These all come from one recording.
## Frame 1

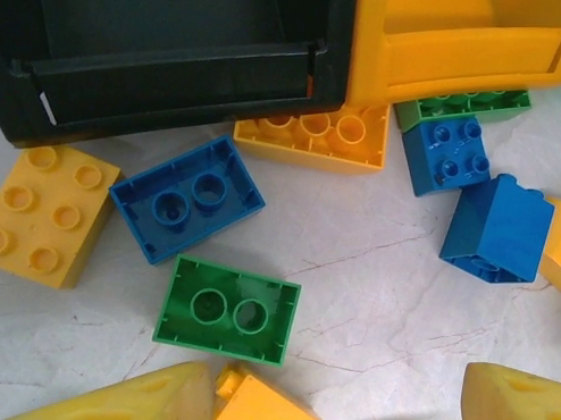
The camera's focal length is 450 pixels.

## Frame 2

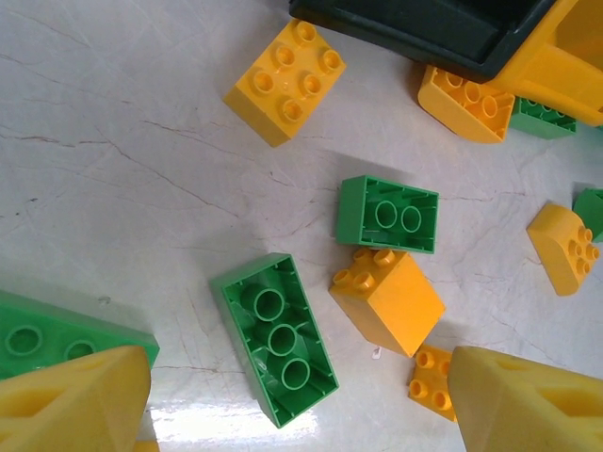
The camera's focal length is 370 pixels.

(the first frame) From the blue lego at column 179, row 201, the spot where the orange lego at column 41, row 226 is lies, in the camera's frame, 4.3 centimeters to the left, 0.9 centimeters down and 1.7 centimeters back.
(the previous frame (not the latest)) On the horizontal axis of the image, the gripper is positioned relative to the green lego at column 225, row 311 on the right.
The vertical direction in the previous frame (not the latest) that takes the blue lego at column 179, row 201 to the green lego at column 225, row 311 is down.
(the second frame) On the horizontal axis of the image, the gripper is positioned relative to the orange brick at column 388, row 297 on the left.
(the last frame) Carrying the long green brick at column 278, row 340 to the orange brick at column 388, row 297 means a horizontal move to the right in the frame.
